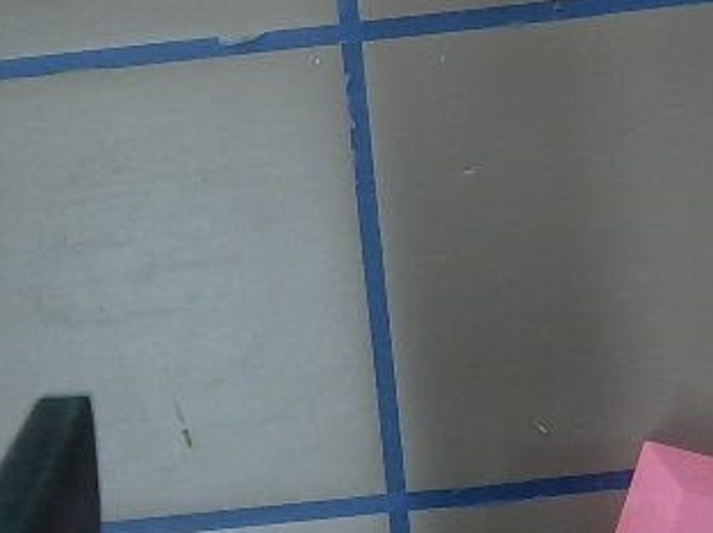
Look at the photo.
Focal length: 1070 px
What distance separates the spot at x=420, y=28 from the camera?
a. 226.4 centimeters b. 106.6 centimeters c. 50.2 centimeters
c. 50.2 centimeters
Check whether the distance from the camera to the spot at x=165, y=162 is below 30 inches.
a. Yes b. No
a. Yes
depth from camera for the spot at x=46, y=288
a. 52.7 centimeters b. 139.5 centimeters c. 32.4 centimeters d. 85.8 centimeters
a. 52.7 centimeters
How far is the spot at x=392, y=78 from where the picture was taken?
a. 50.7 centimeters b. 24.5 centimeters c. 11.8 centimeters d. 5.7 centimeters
a. 50.7 centimeters
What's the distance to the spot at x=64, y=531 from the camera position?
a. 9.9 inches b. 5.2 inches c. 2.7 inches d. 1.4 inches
b. 5.2 inches
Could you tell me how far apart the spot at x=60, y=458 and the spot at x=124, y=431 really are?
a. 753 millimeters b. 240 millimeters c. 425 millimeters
c. 425 millimeters
